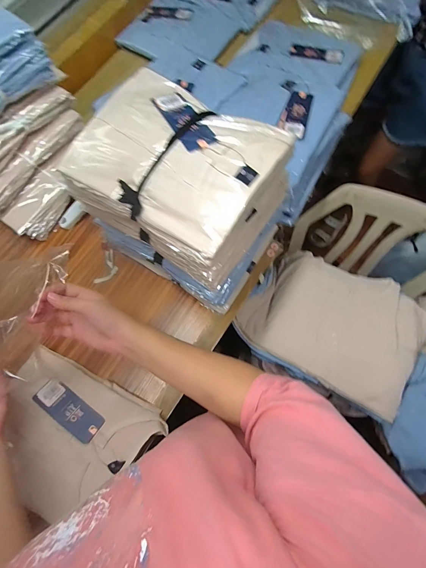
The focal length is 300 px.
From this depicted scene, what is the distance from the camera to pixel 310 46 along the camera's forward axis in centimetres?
71.0

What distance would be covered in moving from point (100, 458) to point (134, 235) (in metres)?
0.362

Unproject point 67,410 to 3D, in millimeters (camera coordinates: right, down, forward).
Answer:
(-243, 211, 498)

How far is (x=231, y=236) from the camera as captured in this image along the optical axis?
1.280 feet

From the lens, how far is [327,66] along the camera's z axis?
682 millimetres

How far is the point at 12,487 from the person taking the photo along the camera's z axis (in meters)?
0.387

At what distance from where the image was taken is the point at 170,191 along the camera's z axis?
36.5 cm

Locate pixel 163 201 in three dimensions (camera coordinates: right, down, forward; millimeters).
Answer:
(-61, -101, 368)

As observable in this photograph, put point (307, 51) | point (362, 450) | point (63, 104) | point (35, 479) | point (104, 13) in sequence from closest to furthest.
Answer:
point (362, 450), point (35, 479), point (63, 104), point (307, 51), point (104, 13)

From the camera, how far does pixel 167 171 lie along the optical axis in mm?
370

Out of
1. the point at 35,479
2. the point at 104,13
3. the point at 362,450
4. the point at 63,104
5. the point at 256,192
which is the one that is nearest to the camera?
the point at 362,450

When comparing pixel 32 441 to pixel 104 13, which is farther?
pixel 104 13

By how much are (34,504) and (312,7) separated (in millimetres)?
1244

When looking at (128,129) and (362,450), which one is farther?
(128,129)

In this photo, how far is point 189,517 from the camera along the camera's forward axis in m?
0.200

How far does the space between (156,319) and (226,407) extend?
26.3 cm

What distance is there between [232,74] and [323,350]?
67.5cm

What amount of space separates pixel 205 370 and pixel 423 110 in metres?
1.046

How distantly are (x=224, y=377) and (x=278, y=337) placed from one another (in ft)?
1.428

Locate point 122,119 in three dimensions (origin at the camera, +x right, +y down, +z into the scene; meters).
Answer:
(-0.121, -0.220, 0.400)

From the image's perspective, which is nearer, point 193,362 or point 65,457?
point 193,362

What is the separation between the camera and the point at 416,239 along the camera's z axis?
1349 mm

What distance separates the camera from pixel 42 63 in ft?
1.725
